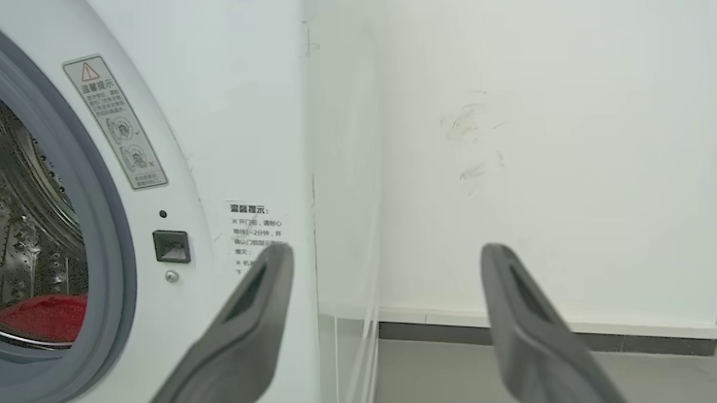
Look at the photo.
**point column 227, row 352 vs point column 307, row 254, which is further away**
point column 307, row 254

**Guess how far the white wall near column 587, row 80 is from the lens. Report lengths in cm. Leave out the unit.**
83.9

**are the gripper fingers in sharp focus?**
no, the gripper fingers look blurry.

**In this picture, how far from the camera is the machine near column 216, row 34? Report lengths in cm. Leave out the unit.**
25.4

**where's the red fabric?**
inside the washing machine drum

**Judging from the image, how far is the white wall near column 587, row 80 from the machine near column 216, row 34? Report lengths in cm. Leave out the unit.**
76.4

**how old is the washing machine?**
can't tell from the photo

